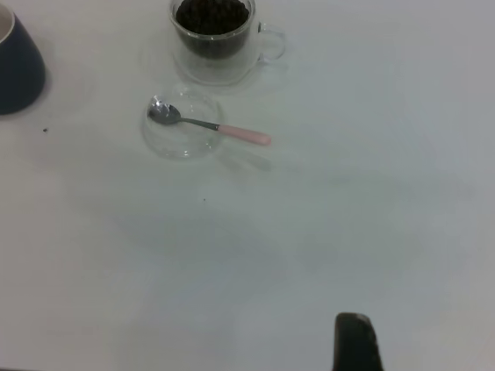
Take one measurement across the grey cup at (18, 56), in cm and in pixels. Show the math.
True span ≈ 9.4 cm
Edge pixels: (18, 19), (18, 111)
Span in pixels = 111 - 19 = 92 px
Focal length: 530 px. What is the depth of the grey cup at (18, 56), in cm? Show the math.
Depth = focal length * true span / span in pixels = 530 * 9.4 / 92 = 54.2 cm
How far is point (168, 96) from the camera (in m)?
0.581
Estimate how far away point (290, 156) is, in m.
0.547
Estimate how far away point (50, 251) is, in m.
0.490
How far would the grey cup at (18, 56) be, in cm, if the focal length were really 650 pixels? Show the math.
Depth = focal length * true span / span in pixels = 650 * 9.4 / 92 = 66.4 cm
